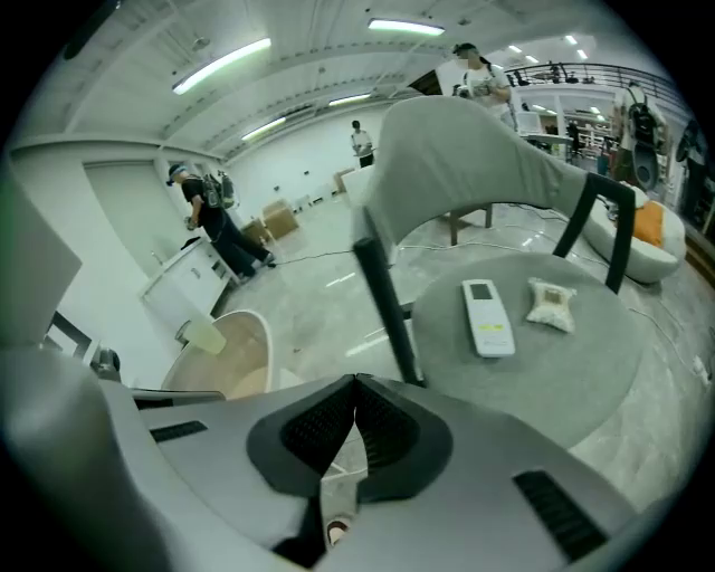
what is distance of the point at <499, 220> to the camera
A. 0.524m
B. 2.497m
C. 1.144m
C
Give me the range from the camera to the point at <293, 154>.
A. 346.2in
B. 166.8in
B
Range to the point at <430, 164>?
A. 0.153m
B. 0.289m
B
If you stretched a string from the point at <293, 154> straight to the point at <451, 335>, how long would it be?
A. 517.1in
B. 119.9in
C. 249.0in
C
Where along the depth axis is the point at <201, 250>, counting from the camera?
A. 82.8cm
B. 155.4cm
B
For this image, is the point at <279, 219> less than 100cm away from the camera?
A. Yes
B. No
B
